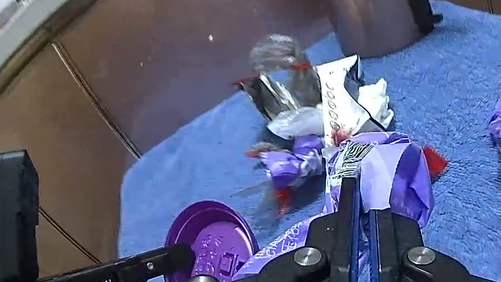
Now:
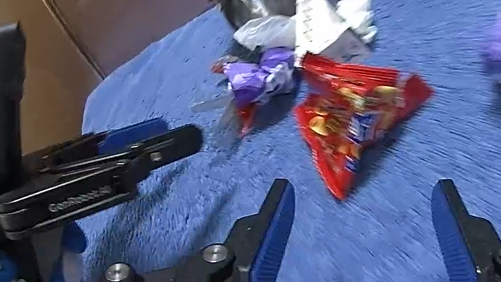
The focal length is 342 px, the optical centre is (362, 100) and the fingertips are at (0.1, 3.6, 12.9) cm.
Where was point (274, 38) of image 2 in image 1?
[304, 128]
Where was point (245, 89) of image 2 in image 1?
[283, 175]
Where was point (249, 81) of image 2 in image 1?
[285, 169]
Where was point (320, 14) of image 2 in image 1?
[343, 102]
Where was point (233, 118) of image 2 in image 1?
[273, 200]
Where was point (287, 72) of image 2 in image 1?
[318, 158]
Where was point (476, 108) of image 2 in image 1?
[485, 179]
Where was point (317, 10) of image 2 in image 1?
[340, 99]
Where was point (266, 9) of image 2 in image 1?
[294, 100]
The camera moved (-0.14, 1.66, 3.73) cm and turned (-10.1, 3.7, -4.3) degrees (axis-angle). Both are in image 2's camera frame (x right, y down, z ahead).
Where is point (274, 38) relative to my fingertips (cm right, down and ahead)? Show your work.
In image 1: (304, 128)
Lens distortion: too large to triangulate
Depth ≈ 28.0 cm
Right of the camera ≈ -7.5 cm
Down from the camera ≈ -5.2 cm
From the fingertips = (right, down, depth) − fingertips = (-7.5, -5.2, 28.0) − (0.1, 3.6, 12.9) = (-7.6, -8.8, 15.1) cm
Would closing now pinch that exact spot? no
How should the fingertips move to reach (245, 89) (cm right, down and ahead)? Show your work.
In image 1: (283, 175)
Lens distortion: too large to triangulate
Depth ≈ 25.3 cm
Right of the camera ≈ -9.0 cm
Down from the camera ≈ -0.9 cm
From the fingertips = (right, down, depth) − fingertips = (-9.0, -0.9, 25.3) − (0.1, 3.6, 12.9) = (-9.1, -4.5, 12.4) cm
Would closing now pinch that exact spot? no
